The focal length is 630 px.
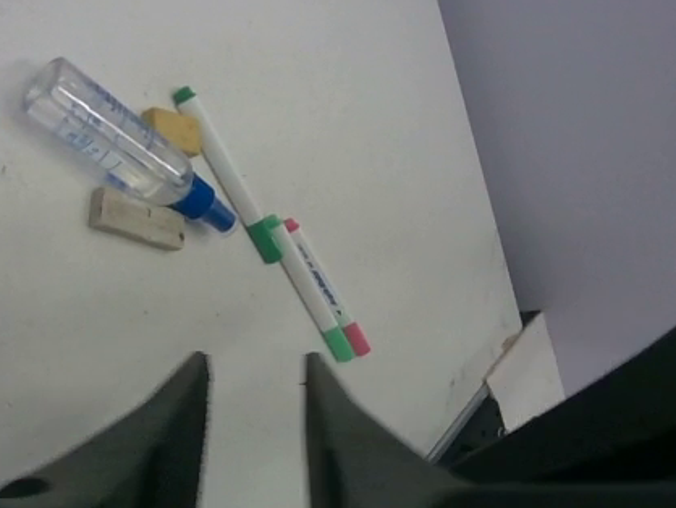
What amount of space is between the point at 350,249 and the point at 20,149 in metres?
0.267

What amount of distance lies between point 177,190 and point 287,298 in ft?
0.407

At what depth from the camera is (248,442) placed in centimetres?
37.4

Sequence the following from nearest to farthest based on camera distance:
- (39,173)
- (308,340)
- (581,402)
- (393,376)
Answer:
1. (581,402)
2. (39,173)
3. (308,340)
4. (393,376)

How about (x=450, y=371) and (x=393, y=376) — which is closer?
(x=393, y=376)

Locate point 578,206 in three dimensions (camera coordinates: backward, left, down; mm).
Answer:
(-746, -272, -53)

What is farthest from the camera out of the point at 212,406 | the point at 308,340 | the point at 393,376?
the point at 393,376

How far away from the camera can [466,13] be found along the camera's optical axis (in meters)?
0.744

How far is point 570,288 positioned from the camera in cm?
77.6

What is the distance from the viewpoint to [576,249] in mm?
760

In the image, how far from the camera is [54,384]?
28.0 cm

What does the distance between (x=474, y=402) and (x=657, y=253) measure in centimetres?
27.3

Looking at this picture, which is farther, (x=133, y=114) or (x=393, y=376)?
(x=393, y=376)

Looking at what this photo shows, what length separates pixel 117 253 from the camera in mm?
321

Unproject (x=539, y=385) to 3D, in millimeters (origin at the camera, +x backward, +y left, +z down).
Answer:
(-762, -238, 157)

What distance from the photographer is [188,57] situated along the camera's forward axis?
1.269 feet

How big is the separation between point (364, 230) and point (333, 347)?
4.33 inches

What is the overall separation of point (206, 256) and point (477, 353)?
1.234 feet

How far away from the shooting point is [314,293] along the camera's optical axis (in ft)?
1.438

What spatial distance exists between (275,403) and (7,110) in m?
0.230

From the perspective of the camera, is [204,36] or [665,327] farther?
[665,327]

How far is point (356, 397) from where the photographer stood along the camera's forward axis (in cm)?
47.2

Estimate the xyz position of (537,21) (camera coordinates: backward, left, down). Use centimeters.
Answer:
(-71.2, -21.4, -24.9)
